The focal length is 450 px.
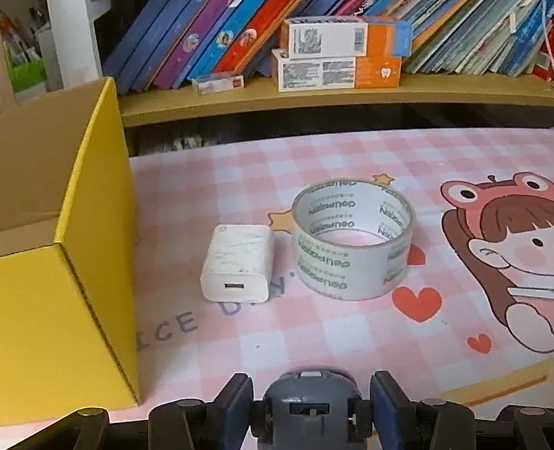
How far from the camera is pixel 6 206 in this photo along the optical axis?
1.171 feet

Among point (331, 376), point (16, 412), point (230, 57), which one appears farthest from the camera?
point (230, 57)

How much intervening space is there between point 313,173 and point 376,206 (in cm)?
10.8

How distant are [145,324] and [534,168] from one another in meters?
0.420

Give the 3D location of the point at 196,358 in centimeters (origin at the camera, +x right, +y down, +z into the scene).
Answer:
(-4.9, 7.8, 25.7)

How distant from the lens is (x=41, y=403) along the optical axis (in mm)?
206

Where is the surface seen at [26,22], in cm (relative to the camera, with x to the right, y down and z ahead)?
(-38.0, -31.3, 55.8)

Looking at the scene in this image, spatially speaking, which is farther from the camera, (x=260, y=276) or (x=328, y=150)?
(x=328, y=150)

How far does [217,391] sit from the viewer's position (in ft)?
0.779

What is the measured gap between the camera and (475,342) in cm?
25.5

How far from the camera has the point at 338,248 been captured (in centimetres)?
26.8

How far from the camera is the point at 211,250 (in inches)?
11.70

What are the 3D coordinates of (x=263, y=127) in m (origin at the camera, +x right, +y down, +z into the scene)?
(-0.018, -0.128, 0.585)

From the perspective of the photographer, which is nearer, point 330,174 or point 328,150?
point 330,174

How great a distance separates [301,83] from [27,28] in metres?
0.430

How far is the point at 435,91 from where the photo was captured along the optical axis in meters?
0.510

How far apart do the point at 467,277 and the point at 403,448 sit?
0.238 meters

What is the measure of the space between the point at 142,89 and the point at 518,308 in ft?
1.531

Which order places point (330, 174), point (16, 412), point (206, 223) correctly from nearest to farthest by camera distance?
point (16, 412) → point (206, 223) → point (330, 174)

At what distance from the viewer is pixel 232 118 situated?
0.588m

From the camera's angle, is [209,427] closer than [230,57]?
Yes

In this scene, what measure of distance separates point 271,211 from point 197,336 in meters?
0.141

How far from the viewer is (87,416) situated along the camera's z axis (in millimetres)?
88
